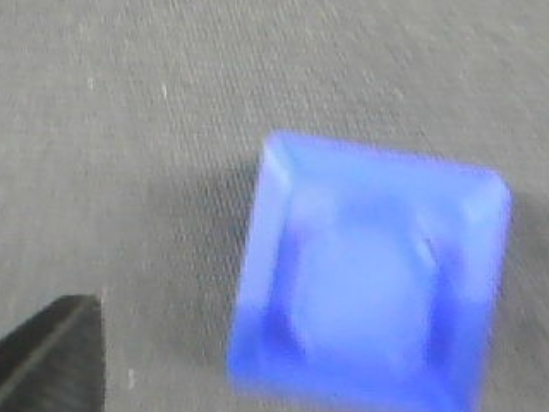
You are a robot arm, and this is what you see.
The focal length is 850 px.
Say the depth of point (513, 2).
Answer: Estimated at 22.1cm.
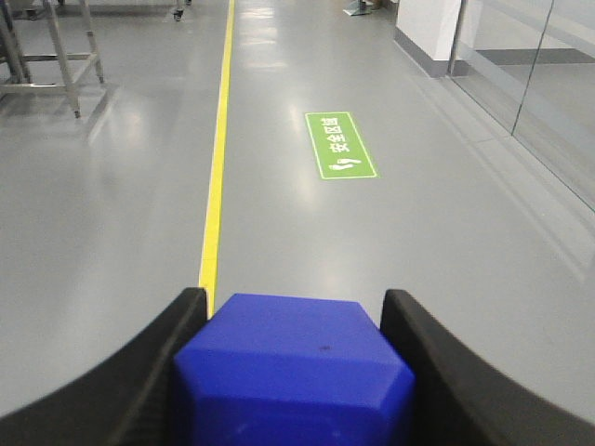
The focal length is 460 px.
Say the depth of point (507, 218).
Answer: Estimated at 189.8cm.
